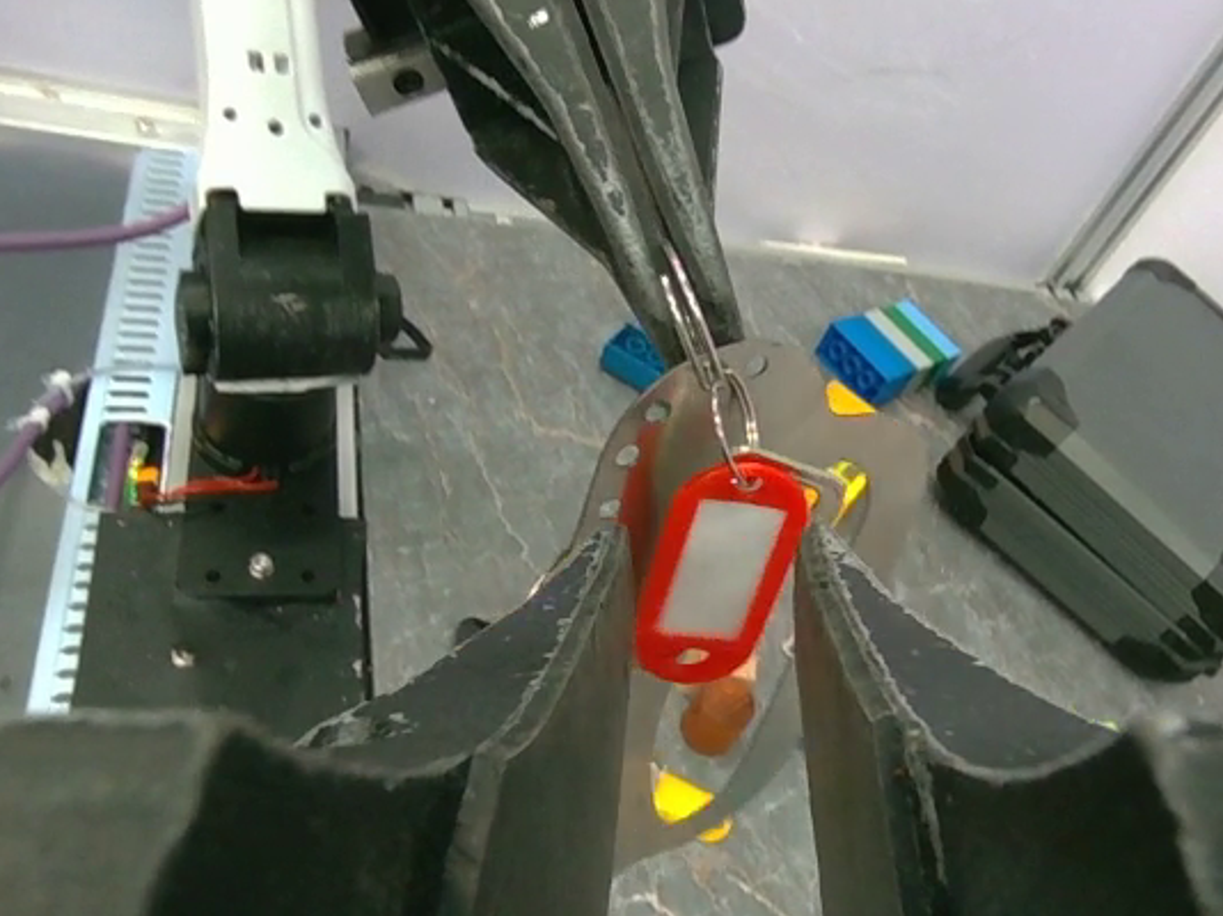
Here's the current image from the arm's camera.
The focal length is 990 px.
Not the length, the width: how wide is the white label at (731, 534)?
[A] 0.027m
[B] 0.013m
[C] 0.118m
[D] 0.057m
B
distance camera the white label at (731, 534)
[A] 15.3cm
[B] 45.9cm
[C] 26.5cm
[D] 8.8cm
A
